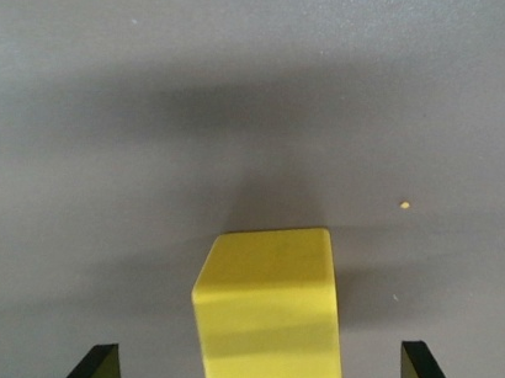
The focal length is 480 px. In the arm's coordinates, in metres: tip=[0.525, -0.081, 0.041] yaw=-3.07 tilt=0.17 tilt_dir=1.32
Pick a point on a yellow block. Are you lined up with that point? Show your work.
Yellow block: pixel (267, 317)
Spot straight below the gripper: (262, 341)
Offset right in the picture ≈ 0.003 m
Offset up in the picture ≈ 0.010 m
Picture right, in the arm's axes = (cos(yaw), sin(yaw)) = (cos(-3.07), sin(-3.07)) = (-0.997, -0.072)
Picture up, in the arm's axes = (-sin(yaw), cos(yaw)) = (0.072, -0.997)
Move = offset right × picture right + offset up × picture up = 0.003 × (-0.997, -0.072) + 0.010 × (0.072, -0.997) = (-0.002, -0.010) m
Target = tip + move = (0.525, -0.081) + (-0.002, -0.010) = (0.523, -0.091) m
Distance to move = √((-0.002)² + (-0.010)²) = 0.010 m
Lined up (within 0.02 m)? 0.010 < 0.02, so yes
